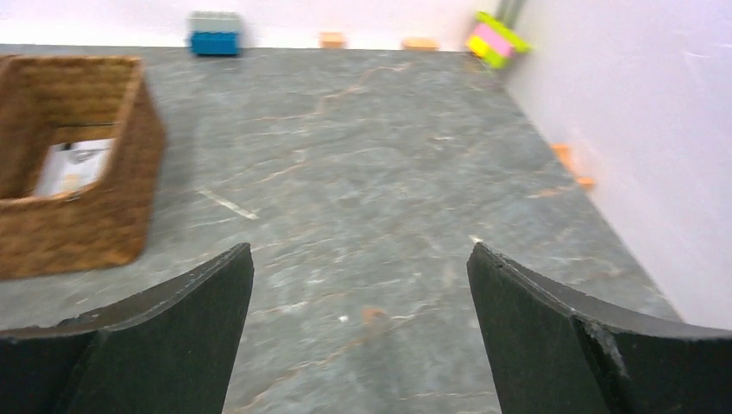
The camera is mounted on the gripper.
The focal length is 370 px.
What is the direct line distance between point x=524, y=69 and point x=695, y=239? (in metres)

Roughly 0.339 m.

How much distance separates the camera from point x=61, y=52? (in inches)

Roughly 19.1 in.

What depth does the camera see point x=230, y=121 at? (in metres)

Roughly 0.422 m.

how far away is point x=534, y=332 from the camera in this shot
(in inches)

Roughly 3.6 in.

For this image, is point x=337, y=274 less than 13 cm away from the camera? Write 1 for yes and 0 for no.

0

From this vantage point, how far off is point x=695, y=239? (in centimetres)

Roughly 33.8 cm.

